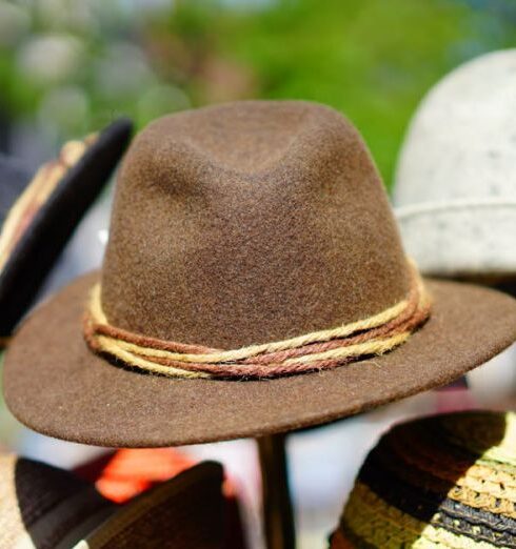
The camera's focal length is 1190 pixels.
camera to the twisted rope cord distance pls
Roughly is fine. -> Roughly 63 cm.
